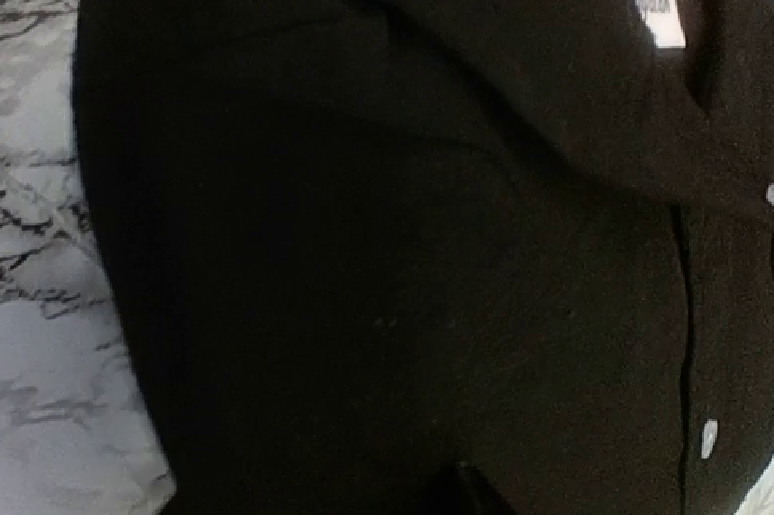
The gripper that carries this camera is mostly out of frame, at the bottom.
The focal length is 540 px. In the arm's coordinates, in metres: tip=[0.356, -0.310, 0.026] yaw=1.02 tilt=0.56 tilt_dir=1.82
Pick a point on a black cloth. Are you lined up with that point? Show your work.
Black cloth: pixel (423, 220)
Going straight down, the gripper lands at: (327, 487)
Error right in the picture ≈ 0.022 m
Error up in the picture ≈ 0.051 m
Picture right, in the arm's axes = (cos(yaw), sin(yaw)) = (cos(1.02), sin(1.02)) = (0.523, 0.852)
Picture up, in the arm's axes = (-sin(yaw), cos(yaw)) = (-0.852, 0.523)
Move = error right · picture right + error up · picture up = 0.022 · (0.523, 0.852) + 0.051 · (-0.852, 0.523) = (-0.032, 0.045) m
New position = tip + move = (0.356, -0.310) + (-0.032, 0.045) = (0.324, -0.265) m
Length of the move = √((-0.032)² + 0.045²) = 0.055 m
Lined up (within 0.02 m)? 0.055 ≥ 0.02, so no
